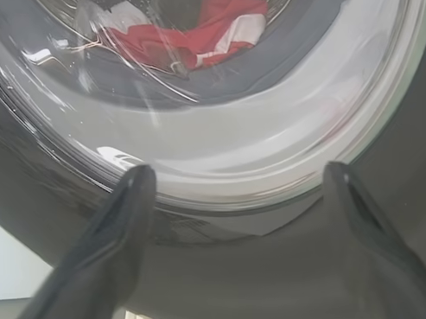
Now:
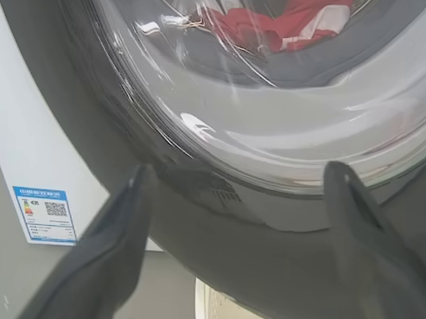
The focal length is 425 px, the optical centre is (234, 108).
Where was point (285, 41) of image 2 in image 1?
[200, 57]
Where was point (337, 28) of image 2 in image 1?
[253, 39]
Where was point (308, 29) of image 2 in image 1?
[224, 42]
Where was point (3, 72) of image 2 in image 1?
out of view
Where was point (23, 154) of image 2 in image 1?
out of view
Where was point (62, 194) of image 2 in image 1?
out of view
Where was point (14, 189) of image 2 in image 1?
out of view
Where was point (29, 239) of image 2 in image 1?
out of view
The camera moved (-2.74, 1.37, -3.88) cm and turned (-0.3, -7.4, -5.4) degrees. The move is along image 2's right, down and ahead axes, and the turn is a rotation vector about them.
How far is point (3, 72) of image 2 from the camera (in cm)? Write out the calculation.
In image 1: out of view, so can't triangulate
Estimated depth ≈ 41.2 cm
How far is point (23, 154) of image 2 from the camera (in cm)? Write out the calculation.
In image 1: out of view, so can't triangulate
Estimated depth ≈ 48.3 cm
